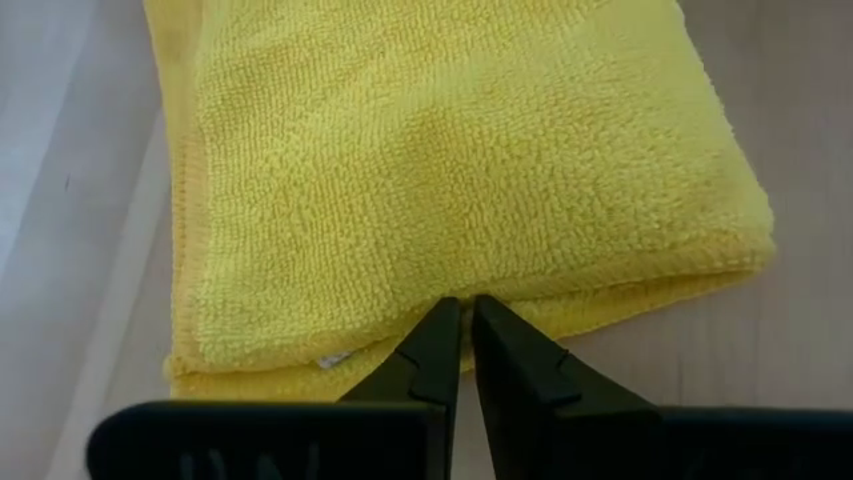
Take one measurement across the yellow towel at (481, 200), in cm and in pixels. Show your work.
Actual span ~ 15.5 cm
Endpoints: (173, 200), (765, 200)
Span in the image = 765 - 173 = 592 px
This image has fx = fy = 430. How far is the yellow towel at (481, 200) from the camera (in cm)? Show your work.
Depth = focal length * actual span / span in the image = 430 * 15.5 / 592 = 11.3 cm
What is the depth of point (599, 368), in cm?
9.8
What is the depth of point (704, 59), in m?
0.105
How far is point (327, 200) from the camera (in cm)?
11.6
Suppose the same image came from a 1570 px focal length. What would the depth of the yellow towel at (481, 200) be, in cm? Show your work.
Depth = focal length * actual span / span in the image = 1570 * 15.5 / 592 = 41.1 cm
